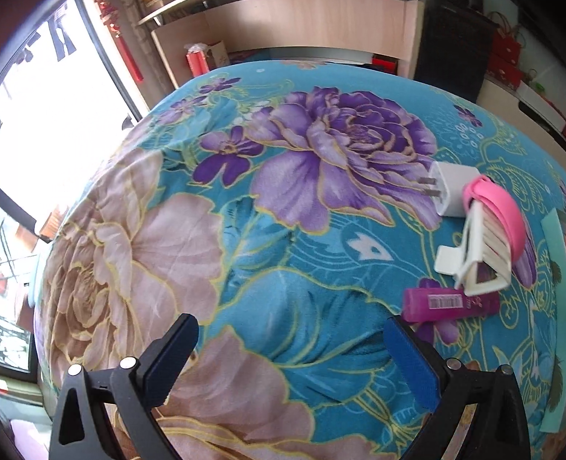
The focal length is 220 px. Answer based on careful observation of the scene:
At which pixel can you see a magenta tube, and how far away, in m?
[450, 304], 0.096 m

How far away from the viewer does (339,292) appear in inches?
4.76

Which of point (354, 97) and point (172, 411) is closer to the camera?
point (172, 411)

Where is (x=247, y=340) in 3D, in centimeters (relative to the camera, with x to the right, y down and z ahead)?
(-2.1, 6.1, 11.3)

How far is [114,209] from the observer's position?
0.578 ft

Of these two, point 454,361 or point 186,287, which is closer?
point 454,361

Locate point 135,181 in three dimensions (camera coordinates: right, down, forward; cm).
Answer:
(-14.9, -5.2, 18.6)

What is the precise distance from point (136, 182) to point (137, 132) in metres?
0.13

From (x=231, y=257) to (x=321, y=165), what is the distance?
0.326 feet

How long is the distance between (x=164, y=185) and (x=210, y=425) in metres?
0.19

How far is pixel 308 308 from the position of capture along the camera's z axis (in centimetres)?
11.9

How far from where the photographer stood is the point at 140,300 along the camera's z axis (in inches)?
5.22

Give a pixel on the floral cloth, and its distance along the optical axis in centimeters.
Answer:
(176, 249), 14.9 centimeters

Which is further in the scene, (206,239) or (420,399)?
(206,239)

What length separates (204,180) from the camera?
18.1 centimetres

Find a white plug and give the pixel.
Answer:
(454,191)

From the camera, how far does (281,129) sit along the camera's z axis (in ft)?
0.66

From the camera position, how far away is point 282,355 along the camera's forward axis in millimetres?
107

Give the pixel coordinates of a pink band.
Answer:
[499,216]

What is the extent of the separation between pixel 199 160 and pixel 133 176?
0.260ft

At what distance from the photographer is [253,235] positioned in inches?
5.77
